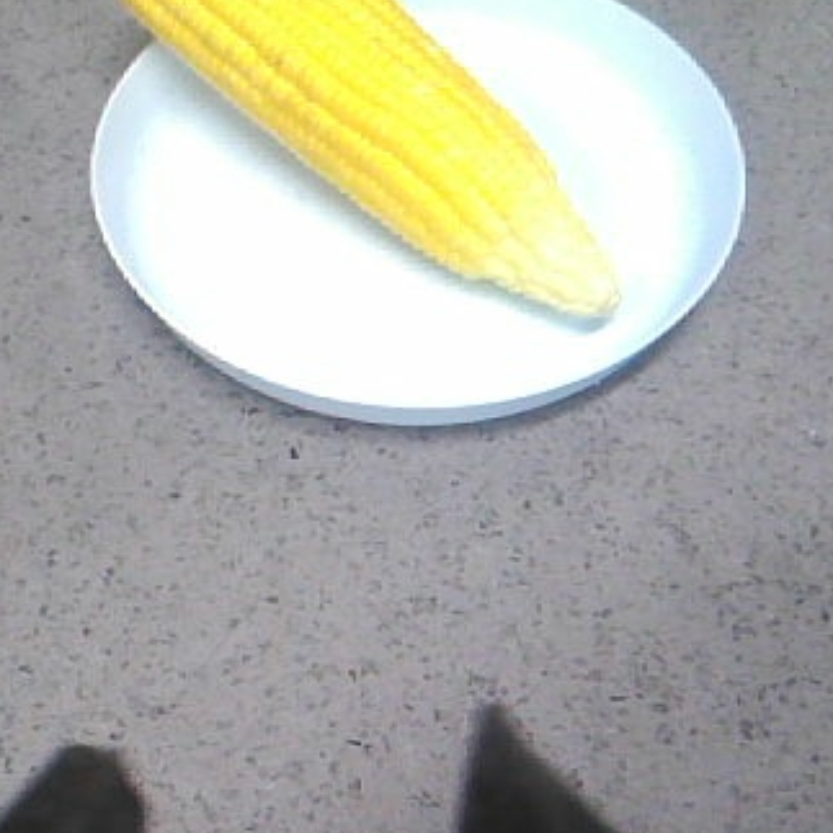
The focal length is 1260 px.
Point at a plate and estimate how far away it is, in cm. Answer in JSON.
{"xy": [256, 261], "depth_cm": 36.2}
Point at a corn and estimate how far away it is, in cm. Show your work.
Location: (326, 63)
Edge pixels: (334, 183), (445, 51)
Size in pixels = sqrt((445 - 334)^2 + (183 - 51)^2) = 172 px
Physical size ≈ 4.5 cm
Distance = focal length * physical size / size in pixels = 1260 * 4.5 / 172 = 33.0 cm
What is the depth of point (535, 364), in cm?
33.8
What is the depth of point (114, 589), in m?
0.31
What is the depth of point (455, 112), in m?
0.33
